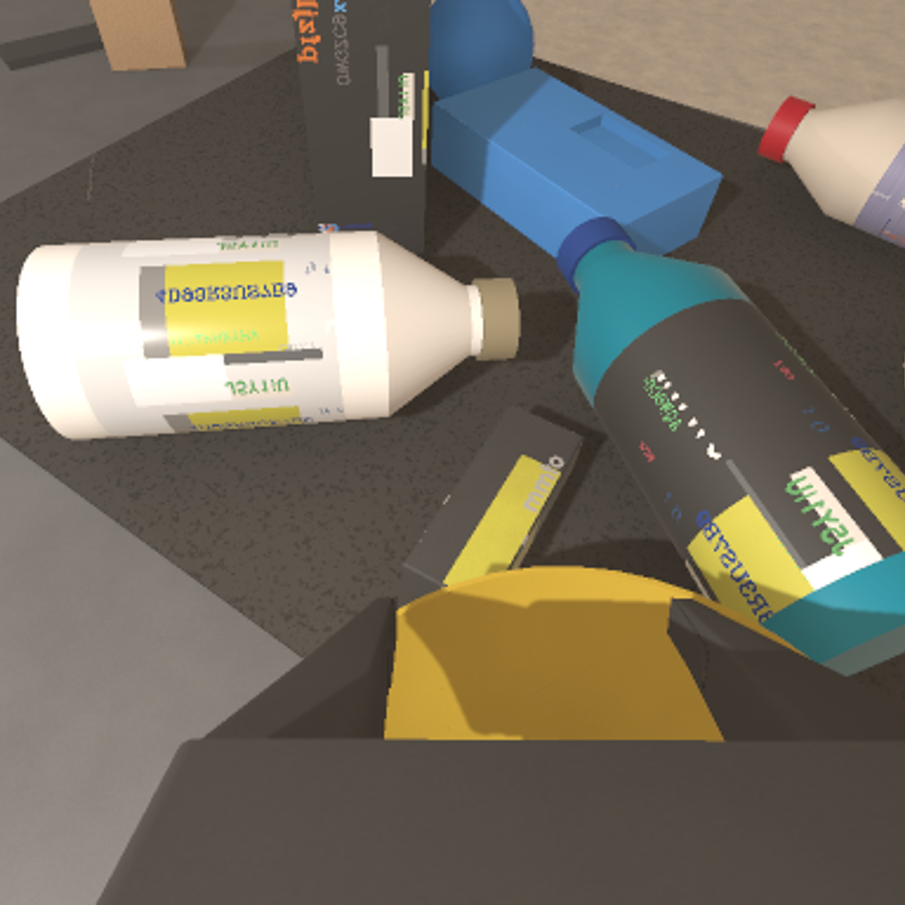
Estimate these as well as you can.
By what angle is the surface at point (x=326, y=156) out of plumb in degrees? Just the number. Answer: 0
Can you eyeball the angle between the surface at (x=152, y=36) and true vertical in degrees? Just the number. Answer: 0
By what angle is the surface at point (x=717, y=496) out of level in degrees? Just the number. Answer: 59
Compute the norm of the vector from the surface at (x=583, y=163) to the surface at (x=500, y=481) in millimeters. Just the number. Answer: 181
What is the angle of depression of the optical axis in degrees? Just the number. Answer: 54
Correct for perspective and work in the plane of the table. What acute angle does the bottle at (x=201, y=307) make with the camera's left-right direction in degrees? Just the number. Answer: 8
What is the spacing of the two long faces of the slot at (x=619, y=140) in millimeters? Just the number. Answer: 25
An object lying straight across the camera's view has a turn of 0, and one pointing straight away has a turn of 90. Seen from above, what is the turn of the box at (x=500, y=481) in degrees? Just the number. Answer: 61
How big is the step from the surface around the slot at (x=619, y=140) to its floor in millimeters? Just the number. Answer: 6
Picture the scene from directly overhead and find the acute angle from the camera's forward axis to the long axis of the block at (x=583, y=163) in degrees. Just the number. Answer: 43
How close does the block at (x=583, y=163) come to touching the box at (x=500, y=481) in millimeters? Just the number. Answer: 103
